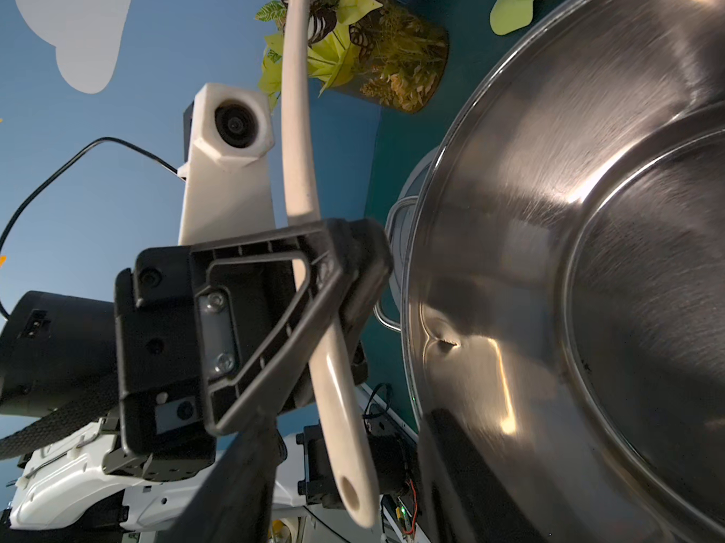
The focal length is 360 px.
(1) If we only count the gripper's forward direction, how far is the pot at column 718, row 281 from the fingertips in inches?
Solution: 5 inches along the approach axis.
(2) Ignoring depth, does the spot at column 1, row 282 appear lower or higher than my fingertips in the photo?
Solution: In the photo, the spot at column 1, row 282 appears higher than the fingertips.
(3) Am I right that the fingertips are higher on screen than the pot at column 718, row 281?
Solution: No.
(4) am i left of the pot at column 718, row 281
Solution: yes
